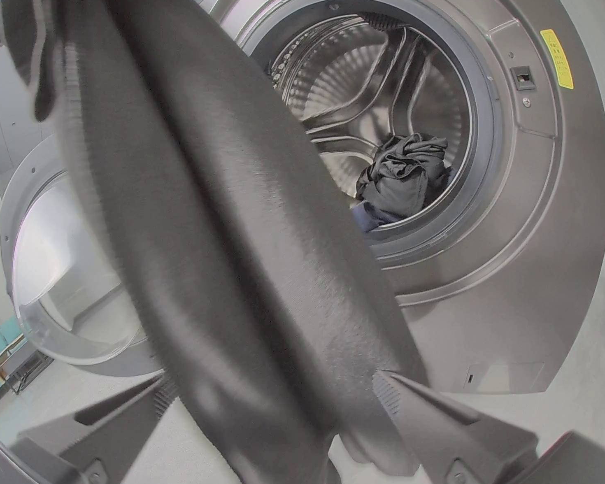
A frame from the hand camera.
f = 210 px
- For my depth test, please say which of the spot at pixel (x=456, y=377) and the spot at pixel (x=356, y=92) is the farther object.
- The spot at pixel (x=356, y=92).
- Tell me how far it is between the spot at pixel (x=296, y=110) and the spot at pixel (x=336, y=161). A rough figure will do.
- 175 millimeters.
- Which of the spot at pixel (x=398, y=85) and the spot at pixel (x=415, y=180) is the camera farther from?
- The spot at pixel (x=398, y=85).
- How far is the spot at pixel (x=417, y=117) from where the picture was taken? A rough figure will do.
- 393 millimeters.
